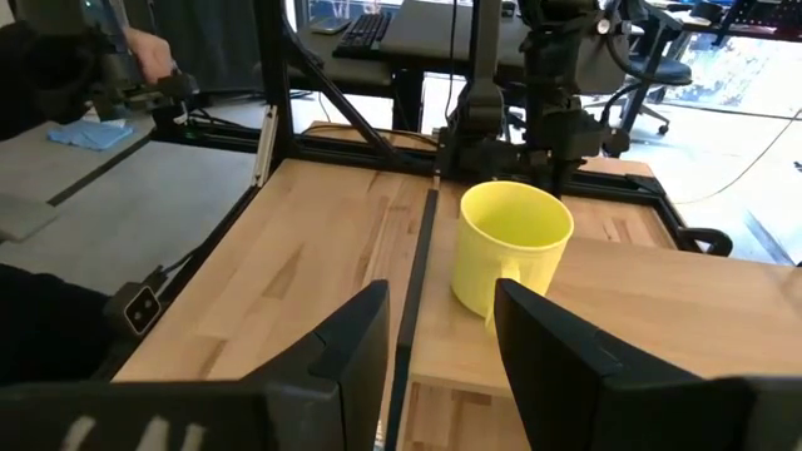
(1) how much to nudge the hand left or right for the handle located at (x=508, y=268)
Solution: Roughly 57 mm right.
(2) Given the gripper's current pointing direction, how far ahead of the fingertips is the yellow mug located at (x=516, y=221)?
Solution: It's 234 mm.
(3) side-to-side offset of the yellow mug from fingertips
Solution: Maybe 81 mm right.
(4) How far in the gripper's pointing direction does the handle located at (x=508, y=268) lie beyond the fingertips?
Solution: Around 156 mm to go.
